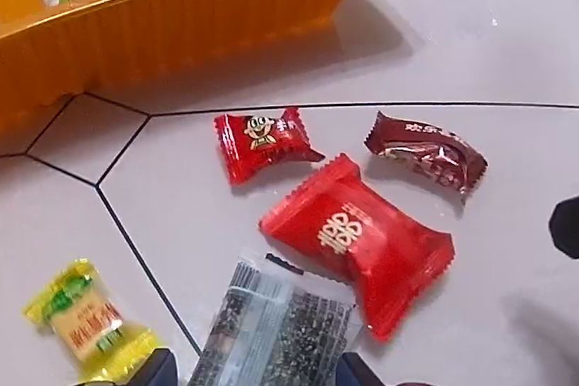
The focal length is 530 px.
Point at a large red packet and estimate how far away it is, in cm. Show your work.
Location: (329, 218)
Edges: (303, 183), (420, 293)
Span in the image = √((420 - 303)² + (293 - 183)²) = 161 px
Physical span ≈ 6.1 cm
Depth = focal length × physical span / span in the image = 530 × 6.1 / 161 = 20.1 cm
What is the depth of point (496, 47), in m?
0.274
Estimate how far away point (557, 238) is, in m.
0.153
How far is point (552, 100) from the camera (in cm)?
25.4
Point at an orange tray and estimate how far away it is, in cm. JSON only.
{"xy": [8, 58], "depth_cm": 20.0}
